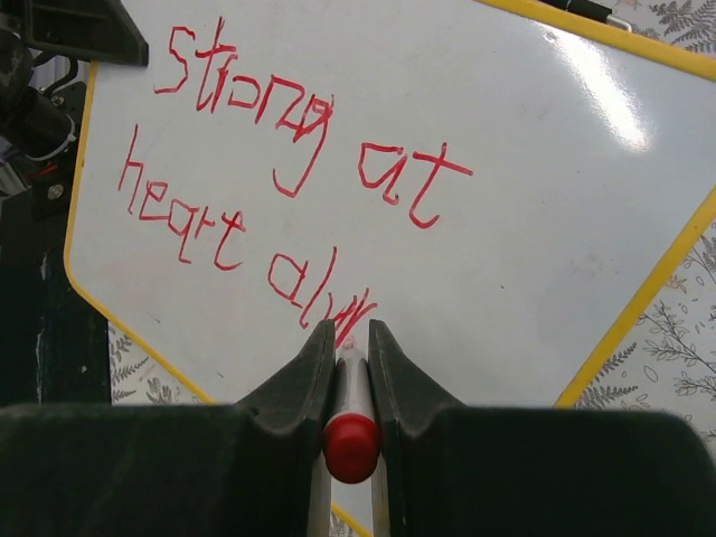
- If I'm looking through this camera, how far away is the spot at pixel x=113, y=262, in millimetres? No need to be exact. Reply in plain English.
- The camera is separated from the spot at pixel x=113, y=262 by 317 millimetres.
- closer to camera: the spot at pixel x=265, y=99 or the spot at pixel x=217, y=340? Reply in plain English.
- Between the spot at pixel x=265, y=99 and the spot at pixel x=217, y=340, the one closer to the camera is the spot at pixel x=265, y=99.
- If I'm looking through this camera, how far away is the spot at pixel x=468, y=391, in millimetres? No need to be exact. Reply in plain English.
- The z-distance from the camera to the spot at pixel x=468, y=391 is 210 millimetres.
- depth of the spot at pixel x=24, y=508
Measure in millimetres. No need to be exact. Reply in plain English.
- The camera's distance to the spot at pixel x=24, y=508 comes out to 30 millimetres.
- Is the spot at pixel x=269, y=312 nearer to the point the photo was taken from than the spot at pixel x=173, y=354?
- yes
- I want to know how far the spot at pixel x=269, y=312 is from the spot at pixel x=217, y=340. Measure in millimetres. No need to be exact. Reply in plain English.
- The 3D distance between the spot at pixel x=269, y=312 and the spot at pixel x=217, y=340 comes to 49 millimetres.
